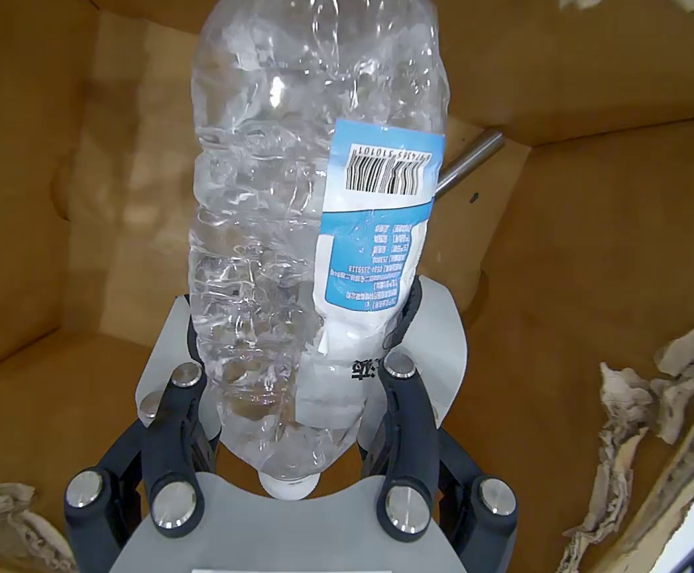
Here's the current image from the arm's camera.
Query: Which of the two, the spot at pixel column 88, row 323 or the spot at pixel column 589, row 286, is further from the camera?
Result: spot at pixel column 88, row 323
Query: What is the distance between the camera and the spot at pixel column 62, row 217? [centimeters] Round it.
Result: 18
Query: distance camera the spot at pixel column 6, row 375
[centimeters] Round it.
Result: 16
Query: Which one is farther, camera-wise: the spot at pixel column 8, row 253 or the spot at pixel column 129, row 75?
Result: spot at pixel column 129, row 75
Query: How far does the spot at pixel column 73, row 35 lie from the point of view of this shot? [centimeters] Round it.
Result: 15
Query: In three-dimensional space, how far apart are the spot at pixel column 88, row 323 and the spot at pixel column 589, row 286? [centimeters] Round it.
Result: 32
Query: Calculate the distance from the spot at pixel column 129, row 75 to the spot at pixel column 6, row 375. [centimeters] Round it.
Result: 20
